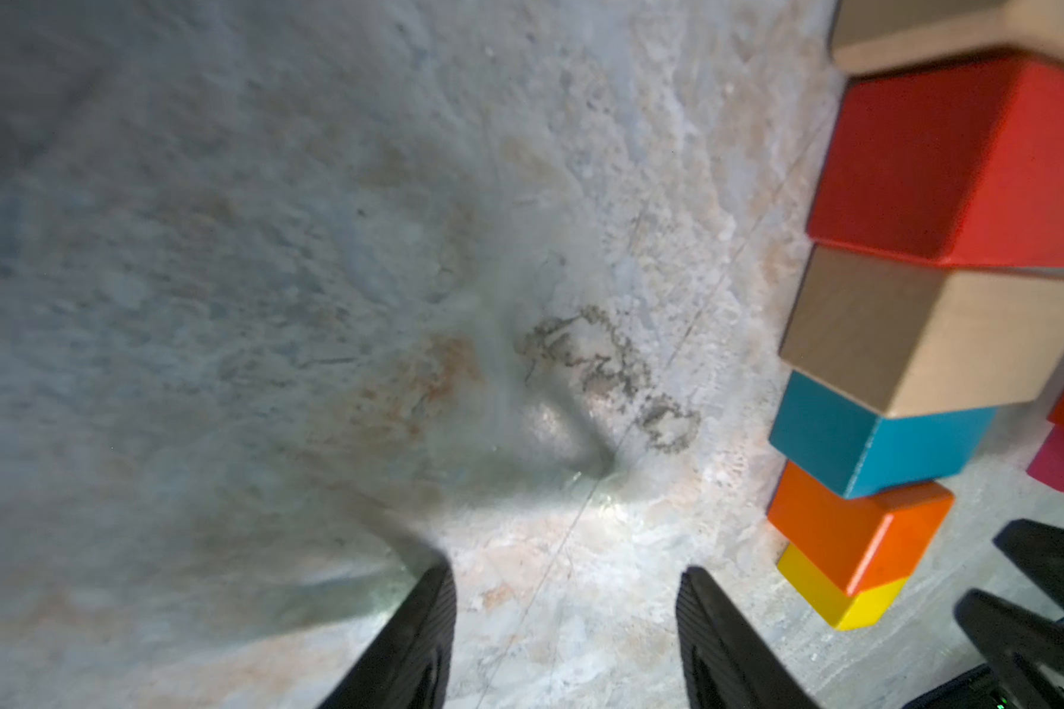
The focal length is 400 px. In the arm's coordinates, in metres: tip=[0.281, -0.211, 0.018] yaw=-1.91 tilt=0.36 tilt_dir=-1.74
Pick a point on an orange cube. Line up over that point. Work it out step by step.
Orange cube: at (865, 539)
Going straight down, the gripper lands at: (549, 550)
Error right in the picture ≈ 0.077 m
Error up in the picture ≈ 0.003 m
Picture right, in the arm's axes = (cos(yaw), sin(yaw)) = (cos(-1.91), sin(-1.91)) = (-0.333, -0.943)
Picture up, in the arm's axes = (-sin(yaw), cos(yaw)) = (0.943, -0.333)
Move = error right × picture right + error up × picture up = 0.077 × (-0.333, -0.943) + 0.003 × (0.943, -0.333) = (-0.023, -0.074) m
New position = tip + move = (0.281, -0.211) + (-0.023, -0.074) = (0.258, -0.285) m
Length of the move = √((-0.023)² + (-0.074)²) = 0.077 m
Lined up before the move (within 0.02 m)? 0.077 ≥ 0.02, so no
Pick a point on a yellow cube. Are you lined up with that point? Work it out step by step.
Yellow cube: at (849, 613)
Going straight down, the gripper lands at: (549, 550)
Error right in the picture ≈ 0.084 m
Error up in the picture ≈ -0.027 m
Picture right, in the arm's axes = (cos(yaw), sin(yaw)) = (cos(-1.91), sin(-1.91)) = (-0.333, -0.943)
Picture up, in the arm's axes = (-sin(yaw), cos(yaw)) = (0.943, -0.333)
Move = error right × picture right + error up × picture up = 0.084 × (-0.333, -0.943) + (-0.027) × (0.943, -0.333) = (-0.053, -0.070) m
New position = tip + move = (0.281, -0.211) + (-0.053, -0.070) = (0.228, -0.281) m
Length of the move = √((-0.053)² + (-0.070)²) = 0.088 m
Lined up (within 0.02 m)? 0.088 ≥ 0.02, so no
